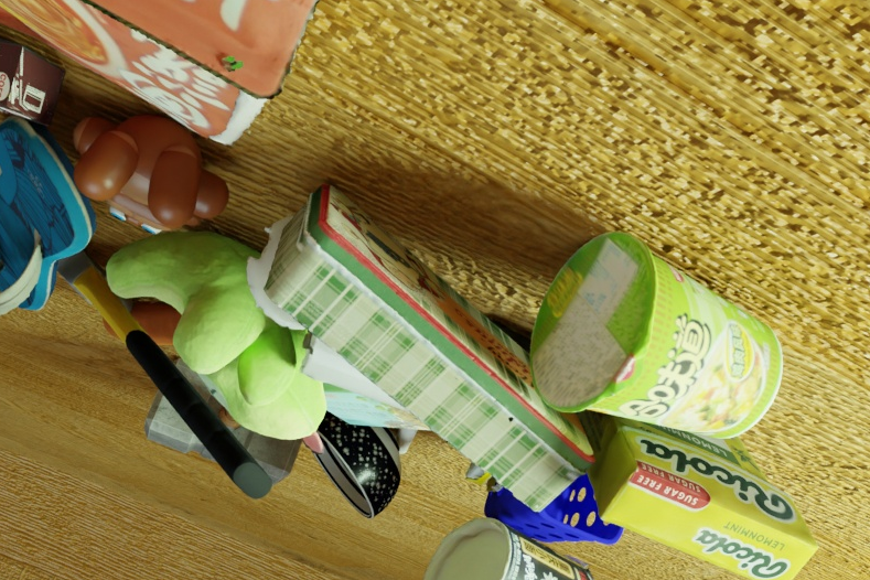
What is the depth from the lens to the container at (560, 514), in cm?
90.1
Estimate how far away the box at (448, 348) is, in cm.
57.2
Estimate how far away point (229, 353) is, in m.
0.692
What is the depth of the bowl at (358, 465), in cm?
103.7
